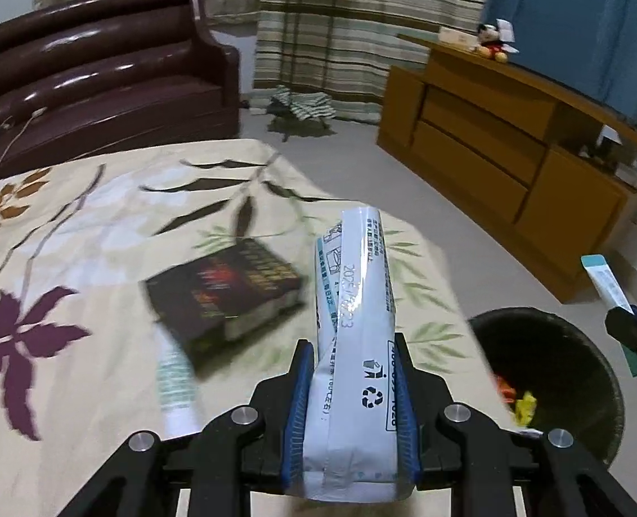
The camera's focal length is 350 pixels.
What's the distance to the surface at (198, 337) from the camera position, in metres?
The depth is 0.168 m.
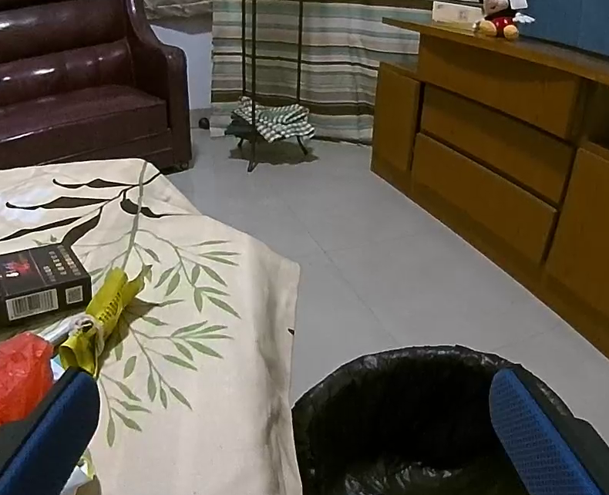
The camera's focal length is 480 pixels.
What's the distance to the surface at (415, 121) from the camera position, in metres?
The depth is 1.708 m.
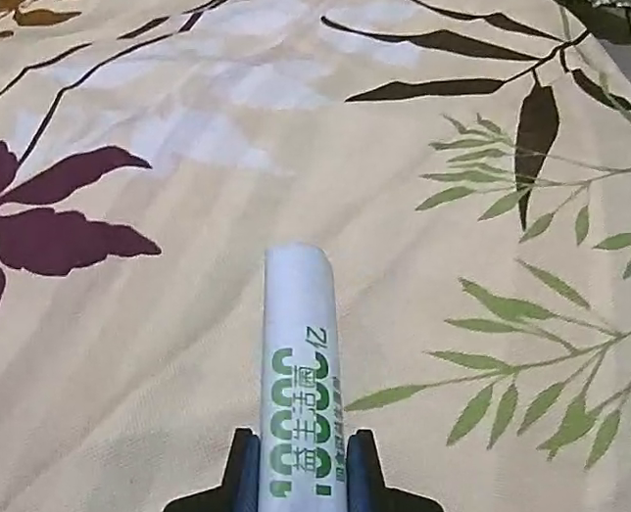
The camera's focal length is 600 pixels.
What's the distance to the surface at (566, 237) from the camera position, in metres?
The depth is 0.186 m.
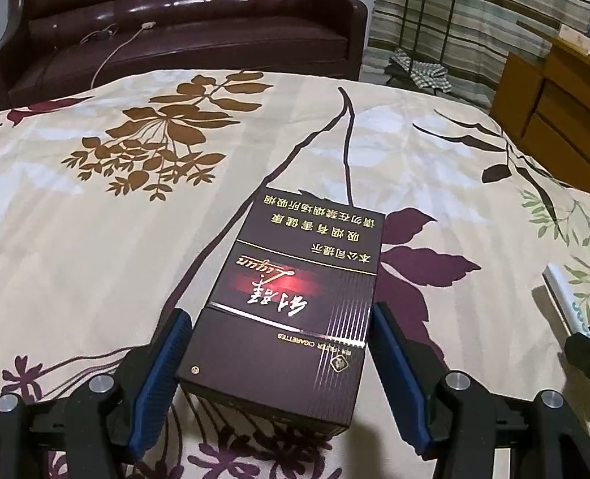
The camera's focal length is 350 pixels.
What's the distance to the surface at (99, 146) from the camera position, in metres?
The depth is 0.253 m.
